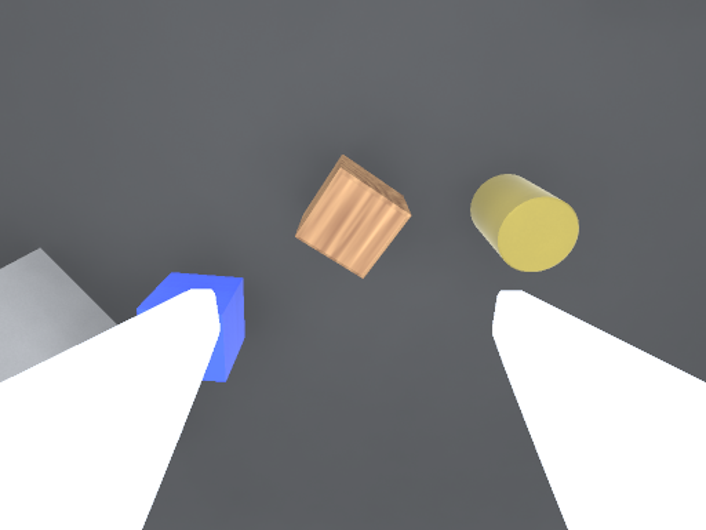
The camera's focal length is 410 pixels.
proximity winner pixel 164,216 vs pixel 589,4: pixel 589,4
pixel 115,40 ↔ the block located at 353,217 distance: 11 cm
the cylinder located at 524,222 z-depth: 14 cm
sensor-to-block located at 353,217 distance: 14 cm
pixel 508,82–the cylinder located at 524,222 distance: 6 cm
